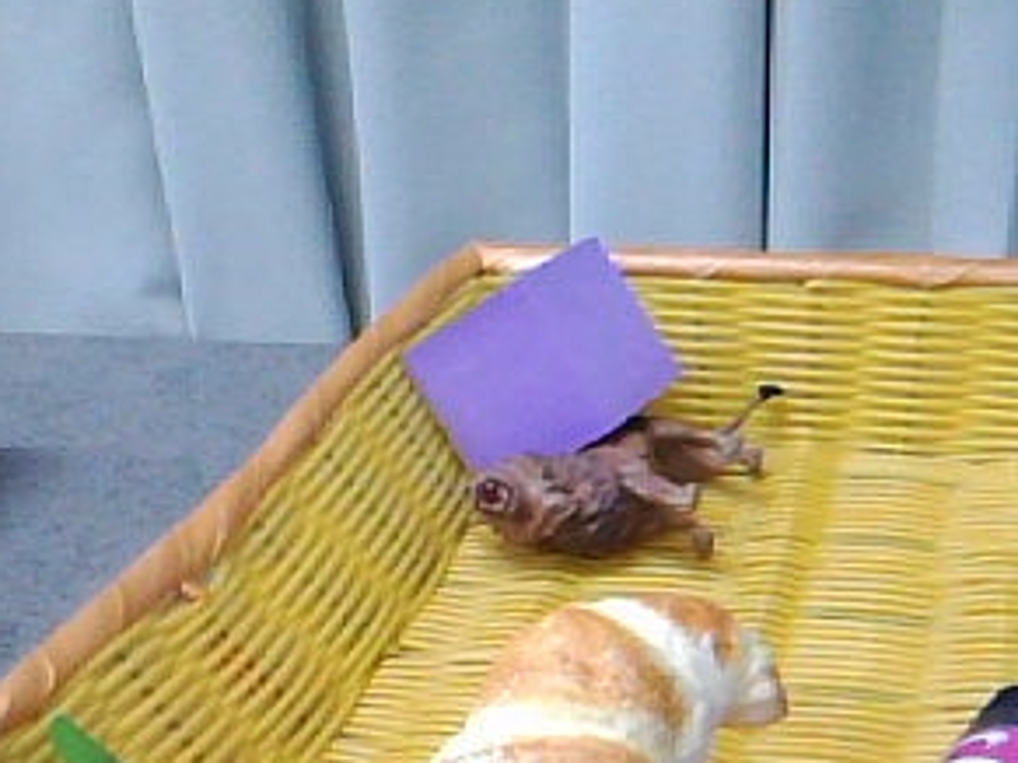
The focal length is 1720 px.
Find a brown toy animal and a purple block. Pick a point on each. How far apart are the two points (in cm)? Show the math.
Brown toy animal: at (599, 498), depth: about 54.3 cm
Purple block: at (561, 355), depth: about 56.7 cm
Offset across the image: about 4.9 cm
Depth offset = 56.7 - 54.3 = 2.4 cm
Total distance = sqrt(offset across the image^2 + depth offset^2) = sqrt(4.9^2 + 2.4^2) = 5.5 cm
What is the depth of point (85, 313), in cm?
85.5
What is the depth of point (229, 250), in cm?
81.0
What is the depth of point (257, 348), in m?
0.82
